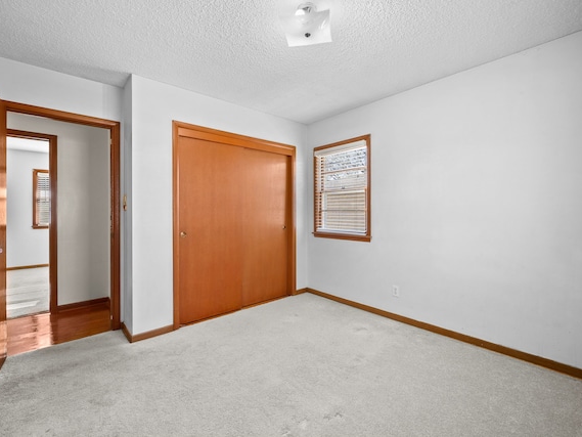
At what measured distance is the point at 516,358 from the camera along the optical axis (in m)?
2.32

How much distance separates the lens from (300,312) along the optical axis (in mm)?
3510

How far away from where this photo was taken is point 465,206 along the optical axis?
266 cm

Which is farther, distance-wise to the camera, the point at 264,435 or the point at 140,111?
the point at 140,111

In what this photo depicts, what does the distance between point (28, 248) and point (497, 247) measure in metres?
8.51

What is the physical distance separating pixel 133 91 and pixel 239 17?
146 cm

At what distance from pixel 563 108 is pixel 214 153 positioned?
10.8 ft

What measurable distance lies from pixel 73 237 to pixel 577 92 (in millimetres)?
5529

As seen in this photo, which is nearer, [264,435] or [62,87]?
[264,435]

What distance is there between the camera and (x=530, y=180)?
7.48ft

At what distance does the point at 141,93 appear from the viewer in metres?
2.84

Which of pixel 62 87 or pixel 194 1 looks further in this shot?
pixel 62 87

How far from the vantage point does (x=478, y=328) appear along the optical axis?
256 cm

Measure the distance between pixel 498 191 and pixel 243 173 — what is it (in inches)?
110

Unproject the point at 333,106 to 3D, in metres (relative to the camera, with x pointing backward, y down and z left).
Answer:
(-3.62, -1.45, -0.56)

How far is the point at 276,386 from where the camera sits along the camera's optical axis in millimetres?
2019

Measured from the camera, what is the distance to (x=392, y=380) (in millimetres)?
2063

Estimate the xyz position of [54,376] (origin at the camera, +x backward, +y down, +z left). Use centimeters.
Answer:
(-219, 121, 180)

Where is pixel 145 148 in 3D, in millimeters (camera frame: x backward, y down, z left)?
(-2872, -703, 1464)

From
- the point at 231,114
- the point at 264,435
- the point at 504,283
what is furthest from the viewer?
the point at 231,114

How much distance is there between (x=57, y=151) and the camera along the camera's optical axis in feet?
12.2

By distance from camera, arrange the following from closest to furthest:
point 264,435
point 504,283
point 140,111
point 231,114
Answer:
point 264,435 < point 504,283 < point 140,111 < point 231,114

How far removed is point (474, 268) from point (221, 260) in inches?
108
